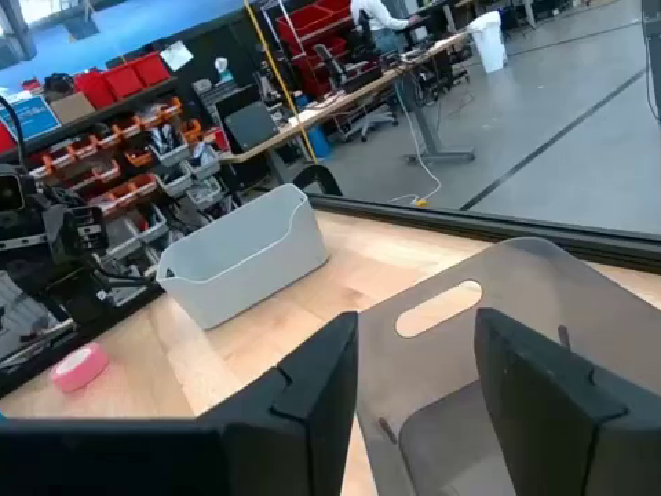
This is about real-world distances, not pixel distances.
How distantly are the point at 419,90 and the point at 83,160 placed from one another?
214.2cm

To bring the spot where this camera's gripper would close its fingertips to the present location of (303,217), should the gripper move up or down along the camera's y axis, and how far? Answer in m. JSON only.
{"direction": "up", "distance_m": 0.055}

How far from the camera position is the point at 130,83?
2168 mm

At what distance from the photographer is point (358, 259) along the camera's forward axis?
521 mm

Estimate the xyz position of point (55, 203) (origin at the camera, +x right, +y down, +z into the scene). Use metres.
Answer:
(-0.328, -0.054, 0.565)

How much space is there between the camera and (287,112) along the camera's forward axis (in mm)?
2784

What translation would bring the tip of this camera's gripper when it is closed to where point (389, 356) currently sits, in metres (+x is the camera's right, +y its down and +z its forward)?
(0.015, 0.047, 0.161)

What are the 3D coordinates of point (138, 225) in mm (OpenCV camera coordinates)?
(-946, -112, 2305)

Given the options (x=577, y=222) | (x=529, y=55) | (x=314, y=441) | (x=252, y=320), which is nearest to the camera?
(x=314, y=441)

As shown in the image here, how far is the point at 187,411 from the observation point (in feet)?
1.355

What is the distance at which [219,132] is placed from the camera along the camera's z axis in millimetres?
2528

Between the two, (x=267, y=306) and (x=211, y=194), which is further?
(x=211, y=194)

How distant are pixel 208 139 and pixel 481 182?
1.600 meters

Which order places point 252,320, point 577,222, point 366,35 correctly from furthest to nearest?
point 366,35 → point 577,222 → point 252,320

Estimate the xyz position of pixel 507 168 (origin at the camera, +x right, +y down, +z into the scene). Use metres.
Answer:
(1.100, -0.491, 2.672)

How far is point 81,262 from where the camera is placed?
0.672m

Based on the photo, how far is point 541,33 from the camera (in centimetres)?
532.1

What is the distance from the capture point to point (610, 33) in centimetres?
429.5

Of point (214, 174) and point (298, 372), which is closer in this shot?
point (298, 372)

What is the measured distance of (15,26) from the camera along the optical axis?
4.018 m

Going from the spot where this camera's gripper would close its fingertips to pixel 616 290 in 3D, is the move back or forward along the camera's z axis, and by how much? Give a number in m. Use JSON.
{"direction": "forward", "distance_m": 0.088}

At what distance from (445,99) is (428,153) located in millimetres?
1815

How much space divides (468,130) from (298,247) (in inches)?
137.71

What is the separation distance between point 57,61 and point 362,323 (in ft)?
16.497

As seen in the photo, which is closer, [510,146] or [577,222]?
[577,222]

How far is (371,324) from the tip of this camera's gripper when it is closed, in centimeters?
15.9

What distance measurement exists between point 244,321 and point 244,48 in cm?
514.9
